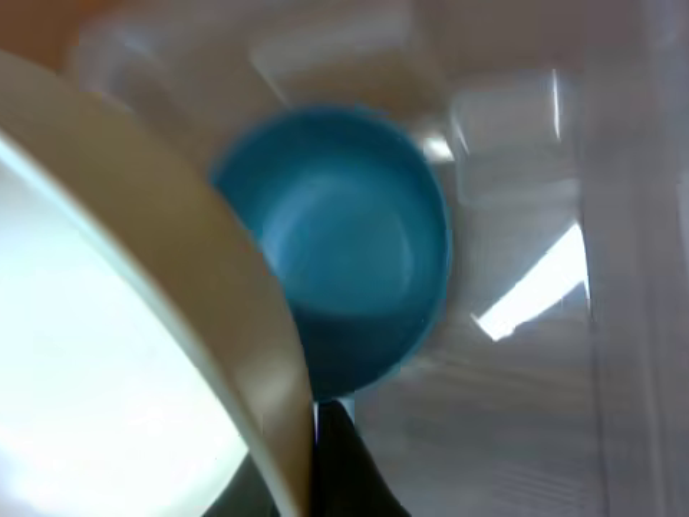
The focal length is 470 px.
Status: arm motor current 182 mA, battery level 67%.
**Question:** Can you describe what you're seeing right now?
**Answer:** I see a blue bowl in what looks like a clear plastic container, with a large pale round object close to the camera on the left.

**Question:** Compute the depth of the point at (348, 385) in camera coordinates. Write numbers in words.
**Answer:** Twenty-seven centimetres

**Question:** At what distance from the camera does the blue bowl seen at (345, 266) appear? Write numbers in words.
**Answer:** Thirty centimetres

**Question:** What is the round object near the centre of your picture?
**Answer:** A bowl.

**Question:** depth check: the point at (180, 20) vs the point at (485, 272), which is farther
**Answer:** The point at (485, 272)

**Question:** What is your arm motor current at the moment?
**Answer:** My arm motor current is 182 mA.

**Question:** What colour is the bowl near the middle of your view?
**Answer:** It is blue.

